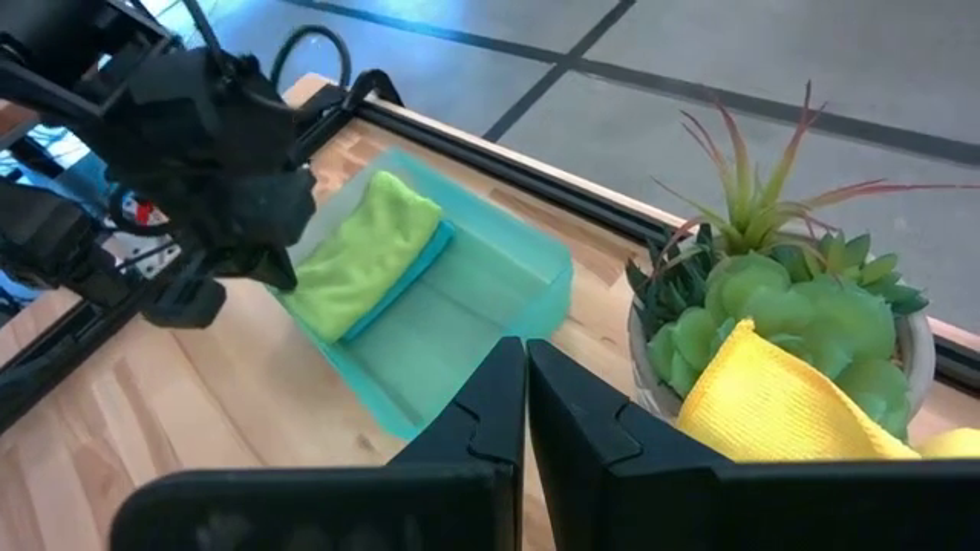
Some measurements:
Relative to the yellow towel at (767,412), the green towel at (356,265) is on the left in the image.
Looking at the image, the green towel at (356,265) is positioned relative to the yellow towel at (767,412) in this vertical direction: up.
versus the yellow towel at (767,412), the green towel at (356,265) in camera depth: farther
